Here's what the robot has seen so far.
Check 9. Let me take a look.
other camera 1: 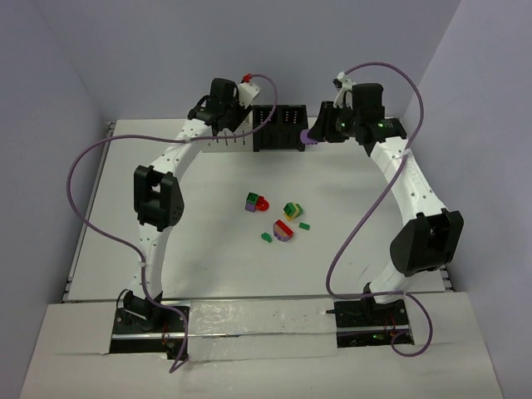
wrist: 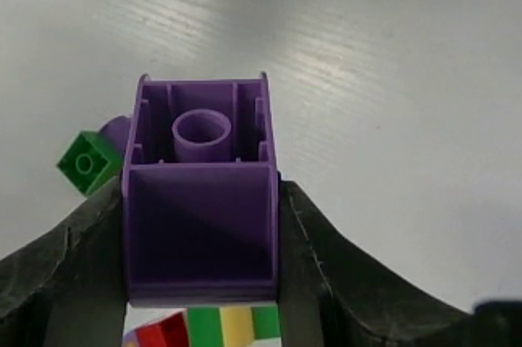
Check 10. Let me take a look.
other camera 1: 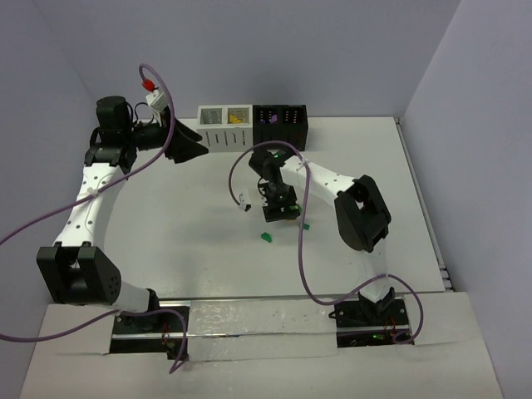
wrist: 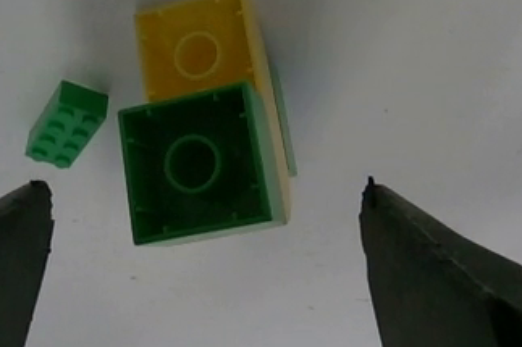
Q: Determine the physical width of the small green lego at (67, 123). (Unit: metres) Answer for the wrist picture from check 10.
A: 0.017m
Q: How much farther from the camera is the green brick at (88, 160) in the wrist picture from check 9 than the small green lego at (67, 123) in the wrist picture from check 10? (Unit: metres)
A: 0.230m
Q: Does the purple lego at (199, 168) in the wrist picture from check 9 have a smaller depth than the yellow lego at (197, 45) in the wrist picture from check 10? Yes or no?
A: yes
